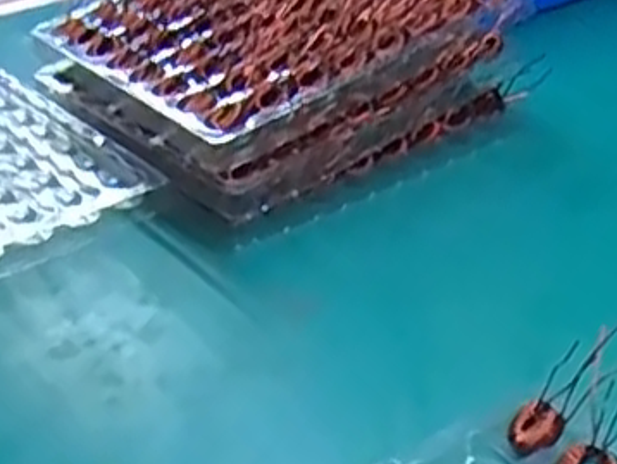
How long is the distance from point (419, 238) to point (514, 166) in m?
0.111

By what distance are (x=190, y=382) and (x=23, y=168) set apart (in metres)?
0.262

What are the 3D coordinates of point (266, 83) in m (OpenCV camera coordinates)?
(-0.028, -0.098, 0.666)

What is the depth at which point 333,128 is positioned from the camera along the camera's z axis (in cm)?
69.1

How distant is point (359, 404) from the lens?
54.0cm

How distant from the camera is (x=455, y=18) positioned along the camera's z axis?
2.416ft

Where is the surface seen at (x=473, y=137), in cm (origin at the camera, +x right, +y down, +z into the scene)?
(12.7, -7.3, 77.2)

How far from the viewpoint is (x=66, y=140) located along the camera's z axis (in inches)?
30.31

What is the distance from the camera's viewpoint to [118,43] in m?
0.781

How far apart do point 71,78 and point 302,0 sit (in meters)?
0.211

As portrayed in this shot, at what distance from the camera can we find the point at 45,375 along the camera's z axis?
0.560 metres

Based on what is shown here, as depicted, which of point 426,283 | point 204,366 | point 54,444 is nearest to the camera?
point 54,444

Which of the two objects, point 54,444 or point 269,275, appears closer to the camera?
point 54,444

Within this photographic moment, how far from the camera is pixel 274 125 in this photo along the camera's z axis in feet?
2.189

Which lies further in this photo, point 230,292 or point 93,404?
point 230,292

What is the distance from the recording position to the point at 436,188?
0.725 metres

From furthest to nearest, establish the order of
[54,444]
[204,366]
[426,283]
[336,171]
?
[336,171] → [426,283] → [204,366] → [54,444]

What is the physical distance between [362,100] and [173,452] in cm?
30.0

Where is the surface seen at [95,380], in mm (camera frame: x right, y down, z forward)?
(-116, 81, 556)

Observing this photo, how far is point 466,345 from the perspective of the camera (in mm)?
584

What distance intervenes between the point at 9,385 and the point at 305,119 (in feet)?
0.846

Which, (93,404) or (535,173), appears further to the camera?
(535,173)

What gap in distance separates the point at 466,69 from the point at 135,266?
0.979 ft
